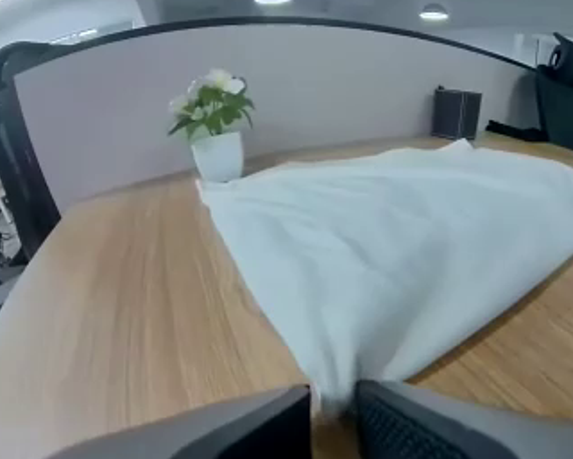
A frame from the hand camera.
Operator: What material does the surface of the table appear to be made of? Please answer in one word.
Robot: Wood
Operator: Please tell me the depth of pixel (487, 332) as seen from the camera. I need it in inches. A rough figure will do. Just the number.
Robot: 5
Operator: Camera-to-pixel (305, 88) range, in inches? A rough figure will do. Just the number.
Robot: 19
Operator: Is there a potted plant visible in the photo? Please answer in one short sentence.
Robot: Yes, a potted plant is visible.
Operator: Check which of pixel (77, 187) and pixel (348, 173) is farther from the camera.
Robot: pixel (77, 187)
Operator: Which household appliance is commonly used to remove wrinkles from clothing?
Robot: A clothes iron
Operator: please estimate depth for the spot at (407, 241)
I need it in inches. A rough figure will do. Just the number.
Robot: 7
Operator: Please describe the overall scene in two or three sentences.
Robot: A large piece of pale fabric is spread over a light brown table, with one corner of it near the dark jaws of a gripper. Behind it stand a white pot holding green leaves and pale flowers, and a dark box-shaped object. A light-coloured partition runs along the back of the table, and ceiling lights are visible above it.
